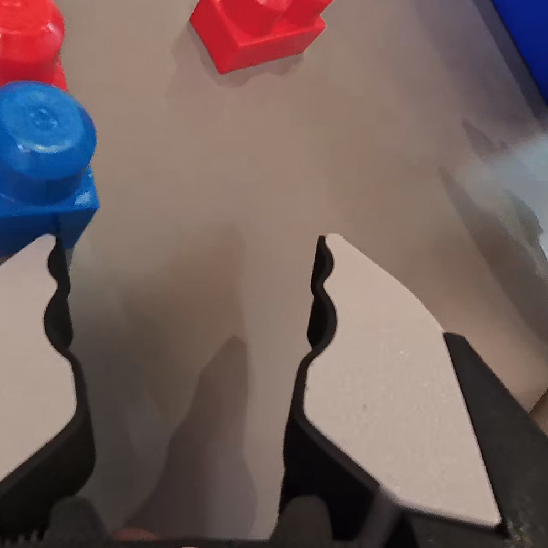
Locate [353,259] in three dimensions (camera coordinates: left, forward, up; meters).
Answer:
(-0.018, 0.116, 0.004)

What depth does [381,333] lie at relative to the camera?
0.09m

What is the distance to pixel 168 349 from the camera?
160 millimetres

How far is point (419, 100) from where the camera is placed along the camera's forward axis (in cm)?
30.1

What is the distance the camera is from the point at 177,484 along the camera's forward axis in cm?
15.0

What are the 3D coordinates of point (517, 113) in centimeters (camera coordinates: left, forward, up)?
(-17.6, 37.0, 12.0)

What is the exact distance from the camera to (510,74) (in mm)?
381

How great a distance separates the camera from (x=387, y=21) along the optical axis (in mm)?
306

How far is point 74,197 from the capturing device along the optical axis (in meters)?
0.12

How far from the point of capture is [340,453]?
2.73 inches

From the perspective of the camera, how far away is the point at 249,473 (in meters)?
0.17
